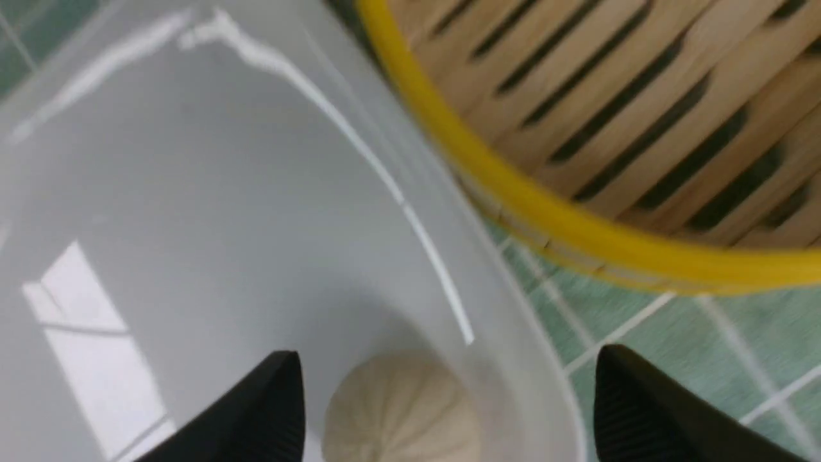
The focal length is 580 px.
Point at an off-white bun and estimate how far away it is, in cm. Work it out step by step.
Location: (400, 418)
Edges: (328, 407), (473, 407)
Apparent size = 473 - 328 = 145 px
Actual size ~ 5.0 cm
Distance from the camera = focal length * actual size / apparent size = 580 * 5.0 / 145 = 20.0 cm
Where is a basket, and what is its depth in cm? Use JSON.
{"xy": [619, 113], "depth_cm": 19.4}
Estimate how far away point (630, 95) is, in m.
0.195
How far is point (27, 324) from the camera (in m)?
0.244
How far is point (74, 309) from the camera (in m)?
0.242
